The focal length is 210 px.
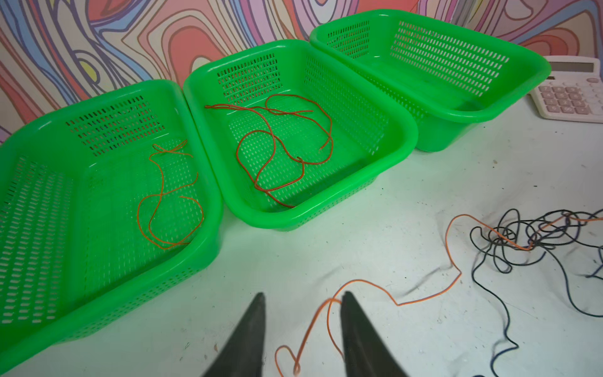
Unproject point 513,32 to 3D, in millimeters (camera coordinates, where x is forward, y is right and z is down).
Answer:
(556, 556, -377)

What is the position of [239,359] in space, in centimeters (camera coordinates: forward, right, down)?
(6.1, -1.9, 4.7)

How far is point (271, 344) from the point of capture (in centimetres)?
23.8

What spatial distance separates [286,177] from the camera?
361 mm

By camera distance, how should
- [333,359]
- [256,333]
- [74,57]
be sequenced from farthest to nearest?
[74,57] → [333,359] → [256,333]

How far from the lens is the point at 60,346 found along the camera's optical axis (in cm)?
25.3

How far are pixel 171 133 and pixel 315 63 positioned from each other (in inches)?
12.94

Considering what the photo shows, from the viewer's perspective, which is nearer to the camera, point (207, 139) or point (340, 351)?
point (340, 351)

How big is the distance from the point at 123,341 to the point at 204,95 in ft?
1.226

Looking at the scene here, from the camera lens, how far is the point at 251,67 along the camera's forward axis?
446mm

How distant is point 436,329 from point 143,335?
341 millimetres

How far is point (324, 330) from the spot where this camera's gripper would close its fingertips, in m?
0.184

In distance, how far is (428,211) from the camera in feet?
1.030

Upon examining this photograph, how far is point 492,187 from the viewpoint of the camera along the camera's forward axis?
328mm

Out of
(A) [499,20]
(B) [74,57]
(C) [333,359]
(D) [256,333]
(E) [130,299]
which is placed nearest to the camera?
(D) [256,333]

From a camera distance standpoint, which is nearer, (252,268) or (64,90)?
(252,268)

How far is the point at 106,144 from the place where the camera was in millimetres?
408

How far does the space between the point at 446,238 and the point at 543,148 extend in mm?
262

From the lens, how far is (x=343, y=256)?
0.287m

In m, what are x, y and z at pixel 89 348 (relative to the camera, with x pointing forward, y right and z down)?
(0.249, -0.253, 0.181)

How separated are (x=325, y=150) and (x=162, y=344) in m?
0.343

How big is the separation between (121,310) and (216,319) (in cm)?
10.1

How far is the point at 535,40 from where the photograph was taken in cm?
52.6

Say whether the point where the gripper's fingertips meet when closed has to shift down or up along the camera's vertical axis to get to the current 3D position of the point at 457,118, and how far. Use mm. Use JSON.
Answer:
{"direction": "up", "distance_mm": 131}

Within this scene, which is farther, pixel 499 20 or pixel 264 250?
pixel 499 20

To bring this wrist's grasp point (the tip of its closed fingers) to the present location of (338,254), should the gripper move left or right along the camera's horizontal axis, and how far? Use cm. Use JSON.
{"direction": "right", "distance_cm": 4.9}

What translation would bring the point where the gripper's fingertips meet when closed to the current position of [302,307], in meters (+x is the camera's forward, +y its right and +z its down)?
(0.162, 0.000, 0.088)
